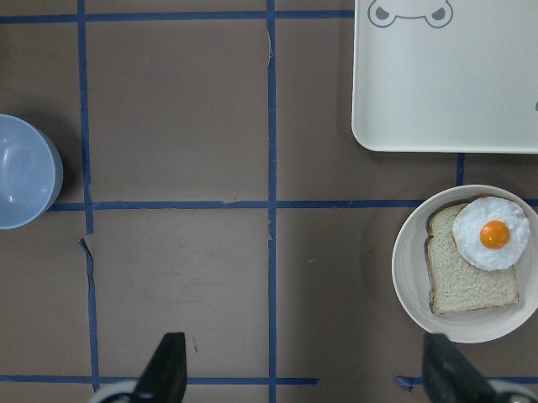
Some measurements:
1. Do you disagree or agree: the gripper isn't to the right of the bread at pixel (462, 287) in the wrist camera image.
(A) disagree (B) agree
(B)
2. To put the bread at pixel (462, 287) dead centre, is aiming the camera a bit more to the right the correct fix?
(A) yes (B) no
(A)
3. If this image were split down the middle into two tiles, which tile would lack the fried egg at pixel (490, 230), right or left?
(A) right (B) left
(B)
